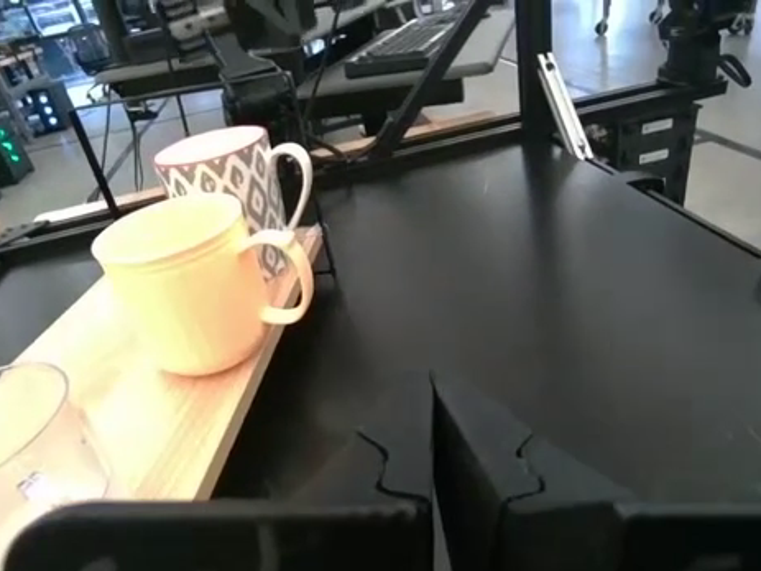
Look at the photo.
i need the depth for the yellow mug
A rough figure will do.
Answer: 11 in
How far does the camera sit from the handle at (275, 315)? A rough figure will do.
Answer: 13 in
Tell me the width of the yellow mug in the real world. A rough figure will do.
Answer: 4 in
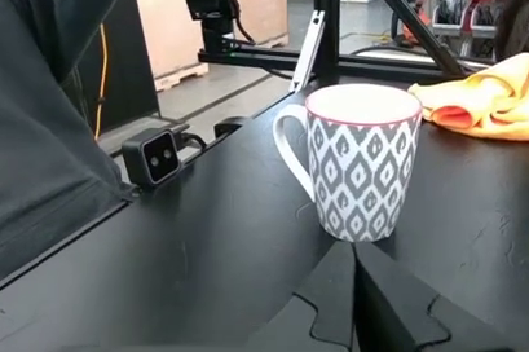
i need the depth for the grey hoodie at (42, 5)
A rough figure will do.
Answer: 17 in
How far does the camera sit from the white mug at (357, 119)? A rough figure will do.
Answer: 11 in
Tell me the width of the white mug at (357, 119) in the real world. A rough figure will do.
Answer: 4 in
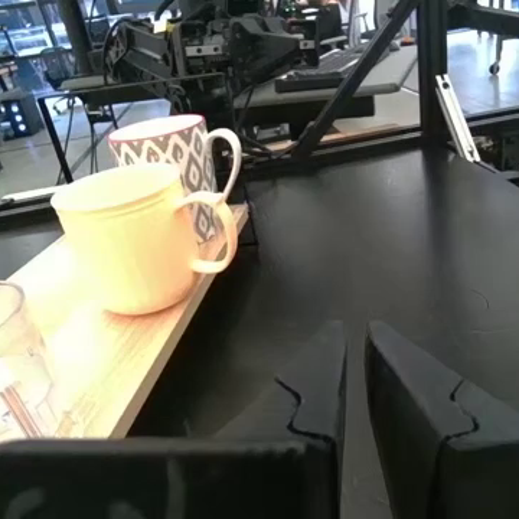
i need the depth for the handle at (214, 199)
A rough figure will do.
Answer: 12 in
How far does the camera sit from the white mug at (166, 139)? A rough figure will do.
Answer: 14 in
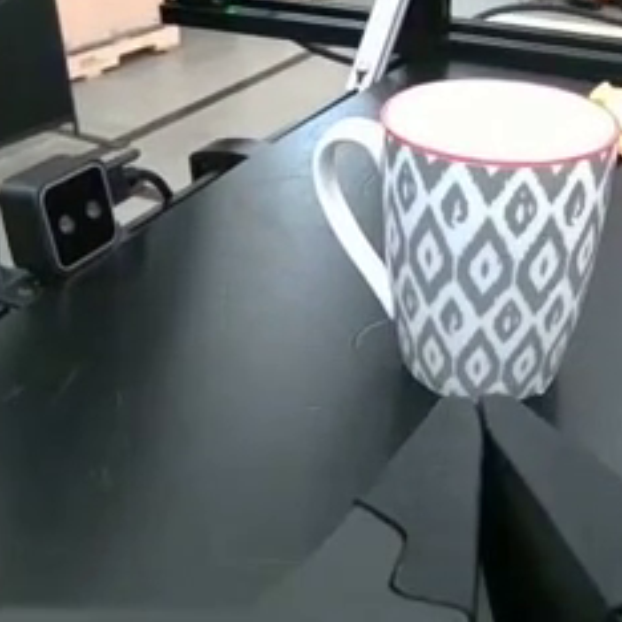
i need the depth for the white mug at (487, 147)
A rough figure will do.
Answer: 11 in
